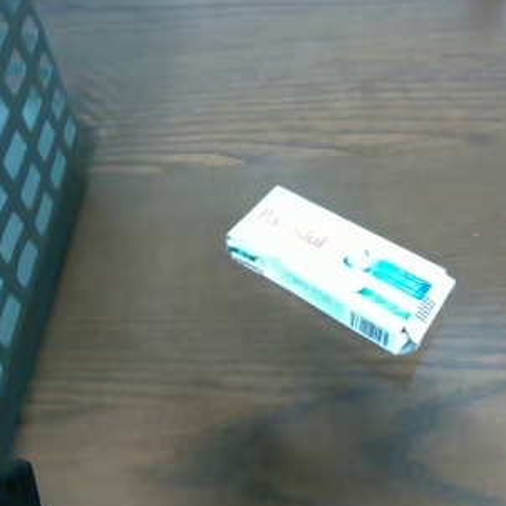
Would you say the white carton is wider than 0.098 m? Reply YES or NO.

NO

Compute the depth of the white carton in camera coordinates. No need to be exact.

0.30 m

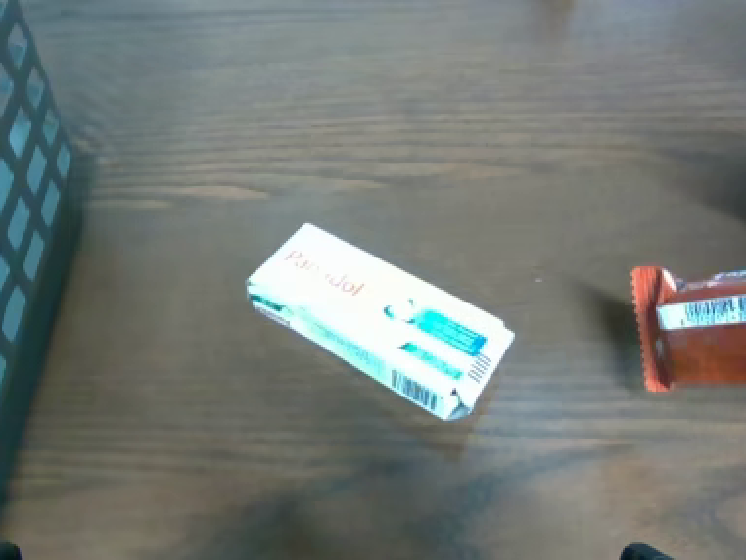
Compute the depth of the white carton in camera coordinates. No need to be exact.

0.30 m

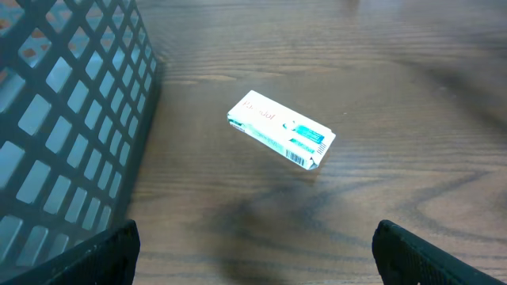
Compute the depth of the grey basket in camera coordinates. No need to be exact.

0.20 m

